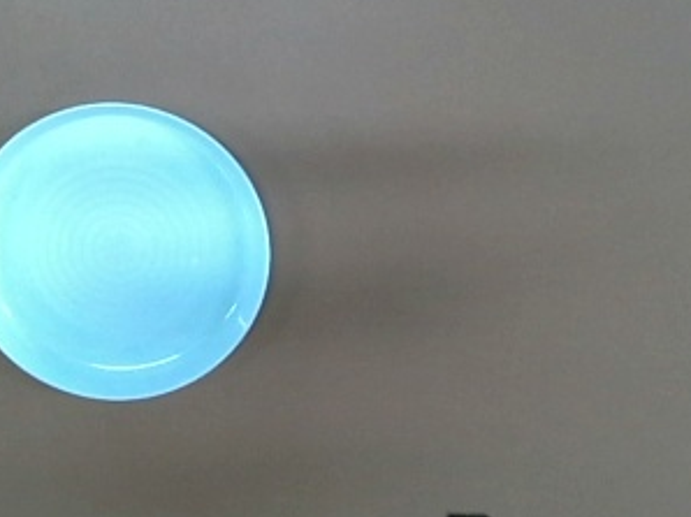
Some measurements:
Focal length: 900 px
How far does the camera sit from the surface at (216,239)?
About 54.9 centimeters
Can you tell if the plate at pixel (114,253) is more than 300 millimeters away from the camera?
Yep
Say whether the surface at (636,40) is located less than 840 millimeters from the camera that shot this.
Yep
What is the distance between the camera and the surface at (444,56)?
About 54.0 centimeters
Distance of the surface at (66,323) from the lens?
About 55.0 centimeters
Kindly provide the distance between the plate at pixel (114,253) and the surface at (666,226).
About 34.7 centimeters
